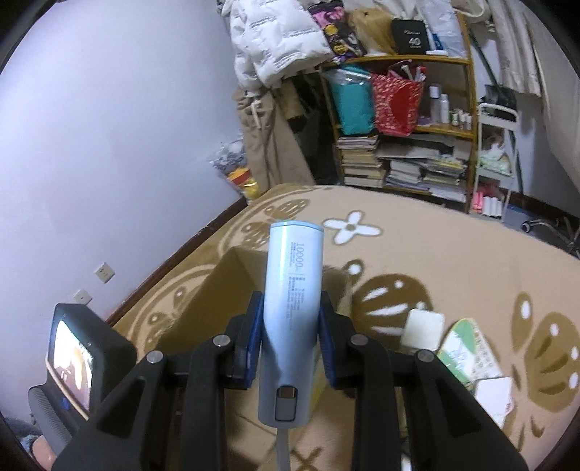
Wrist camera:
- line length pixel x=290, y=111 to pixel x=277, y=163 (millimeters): 291
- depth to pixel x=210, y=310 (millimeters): 237
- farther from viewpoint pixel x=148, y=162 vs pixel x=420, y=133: pixel x=148, y=162
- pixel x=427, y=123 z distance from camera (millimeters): 743
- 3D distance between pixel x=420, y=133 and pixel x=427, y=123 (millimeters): 62
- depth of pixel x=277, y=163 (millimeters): 1140
